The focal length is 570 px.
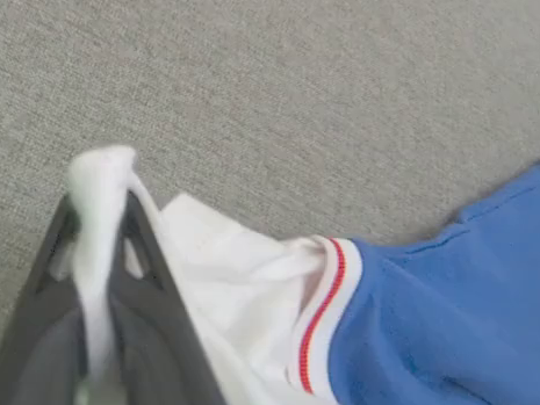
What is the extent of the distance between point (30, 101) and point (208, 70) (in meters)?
0.066

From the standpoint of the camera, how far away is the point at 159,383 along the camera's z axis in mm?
68

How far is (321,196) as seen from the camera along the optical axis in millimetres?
211

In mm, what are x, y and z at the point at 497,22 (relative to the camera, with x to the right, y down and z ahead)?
(119, -99, 351)

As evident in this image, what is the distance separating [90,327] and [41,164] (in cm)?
8.4

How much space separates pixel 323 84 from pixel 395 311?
0.086m

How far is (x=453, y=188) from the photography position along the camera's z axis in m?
0.262

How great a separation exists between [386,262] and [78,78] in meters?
0.115

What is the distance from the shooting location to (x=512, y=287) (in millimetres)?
256

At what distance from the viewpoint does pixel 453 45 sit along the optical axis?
0.305m

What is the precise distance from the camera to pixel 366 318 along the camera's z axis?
0.192 meters

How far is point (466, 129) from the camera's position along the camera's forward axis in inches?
11.19

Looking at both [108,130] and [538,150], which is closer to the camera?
[108,130]

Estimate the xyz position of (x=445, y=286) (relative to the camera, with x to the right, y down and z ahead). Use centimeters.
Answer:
(5.7, 2.8, 22.6)

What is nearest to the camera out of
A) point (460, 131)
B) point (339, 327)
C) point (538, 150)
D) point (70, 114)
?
point (70, 114)

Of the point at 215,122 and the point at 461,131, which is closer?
the point at 215,122

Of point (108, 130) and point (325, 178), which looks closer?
point (108, 130)

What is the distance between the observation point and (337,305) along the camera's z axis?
0.185 meters

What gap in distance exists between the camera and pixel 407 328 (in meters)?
0.200

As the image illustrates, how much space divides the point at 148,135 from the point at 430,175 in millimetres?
129

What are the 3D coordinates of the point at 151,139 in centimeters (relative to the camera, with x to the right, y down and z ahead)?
(-3.5, -1.9, 17.0)

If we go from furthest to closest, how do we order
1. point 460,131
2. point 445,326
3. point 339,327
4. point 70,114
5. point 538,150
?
point 538,150, point 460,131, point 445,326, point 339,327, point 70,114

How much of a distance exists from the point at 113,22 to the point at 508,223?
0.183 metres
